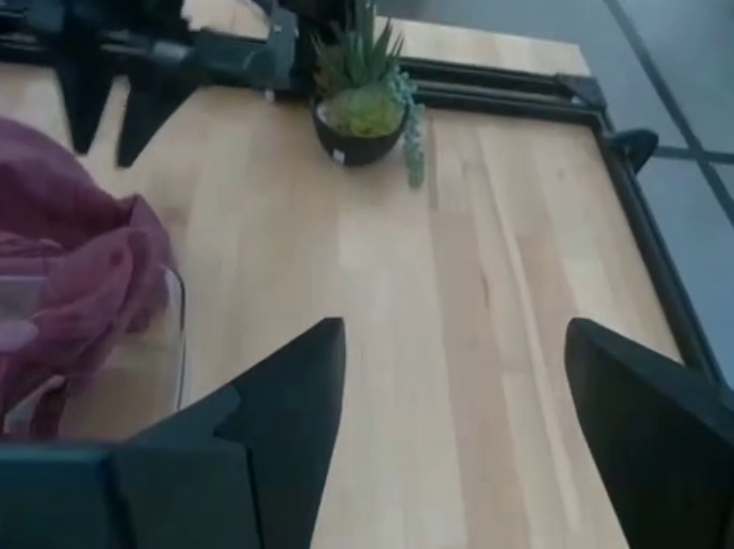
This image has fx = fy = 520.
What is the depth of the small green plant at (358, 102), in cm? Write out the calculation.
True size ≈ 10.2 cm
Edges: (324, 112), (414, 86)
Size in pixels = √((414 − 324)² + (112 − 86)²) = 94 px
Depth = focal length × true size ÷ size in pixels = 520 × 10.2 ÷ 94 = 56.4 cm
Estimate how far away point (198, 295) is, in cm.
44.2
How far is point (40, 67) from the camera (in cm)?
55.7
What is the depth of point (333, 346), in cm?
10.1
